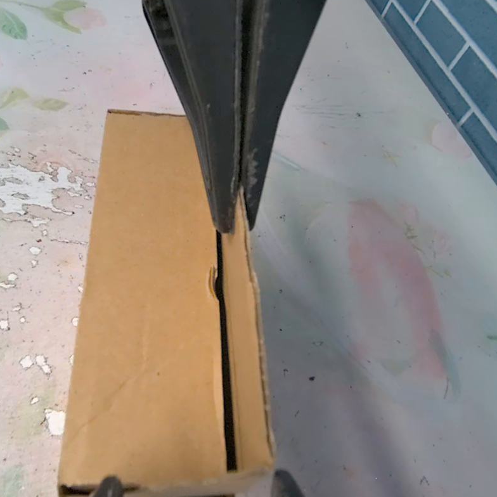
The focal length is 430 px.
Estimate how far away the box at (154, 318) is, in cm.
13.8
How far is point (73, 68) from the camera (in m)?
0.437
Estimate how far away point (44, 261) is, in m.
0.323
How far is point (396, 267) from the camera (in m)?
0.388
